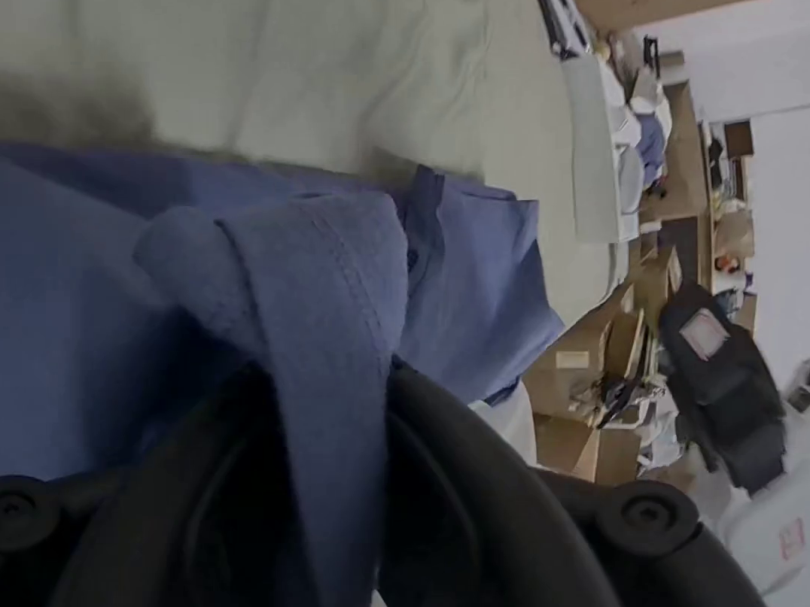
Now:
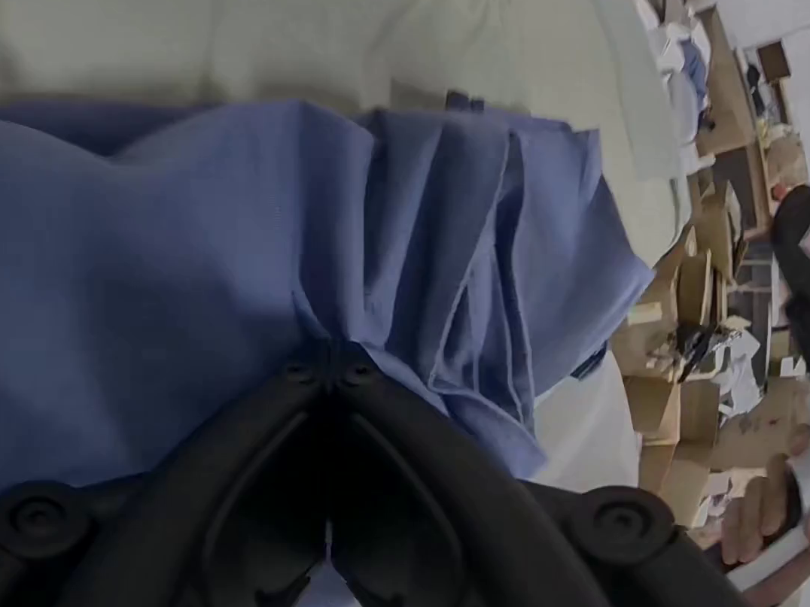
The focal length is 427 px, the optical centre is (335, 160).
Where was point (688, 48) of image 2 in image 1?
[649, 123]
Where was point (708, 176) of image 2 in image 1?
[652, 240]
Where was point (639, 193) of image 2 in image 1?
[573, 255]
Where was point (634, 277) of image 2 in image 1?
[544, 330]
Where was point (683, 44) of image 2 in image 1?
[645, 119]
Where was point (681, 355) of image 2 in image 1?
[603, 403]
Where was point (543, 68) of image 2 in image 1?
[504, 139]
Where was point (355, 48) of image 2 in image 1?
[350, 120]
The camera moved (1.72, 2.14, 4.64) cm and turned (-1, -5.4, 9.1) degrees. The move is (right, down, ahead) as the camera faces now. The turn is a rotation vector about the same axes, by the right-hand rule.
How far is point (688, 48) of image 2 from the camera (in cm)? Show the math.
In image 1: (649, 123)
Lens distortion: too large to triangulate
Depth ≈ 70.1 cm
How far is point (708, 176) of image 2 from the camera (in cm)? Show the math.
In image 1: (652, 240)
Lens distortion: too large to triangulate
Depth ≈ 93.8 cm
